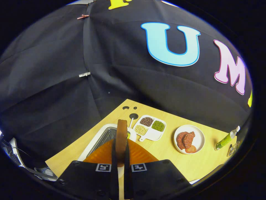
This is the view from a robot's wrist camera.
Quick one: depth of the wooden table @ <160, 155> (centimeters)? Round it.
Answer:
~32 cm
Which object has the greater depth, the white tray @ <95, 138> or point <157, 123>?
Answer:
Point <157, 123>
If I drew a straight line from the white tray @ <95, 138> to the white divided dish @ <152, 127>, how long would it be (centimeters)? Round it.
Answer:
~30 cm
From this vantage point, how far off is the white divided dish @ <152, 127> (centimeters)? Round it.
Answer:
~45 cm
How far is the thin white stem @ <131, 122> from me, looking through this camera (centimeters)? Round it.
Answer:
~48 cm
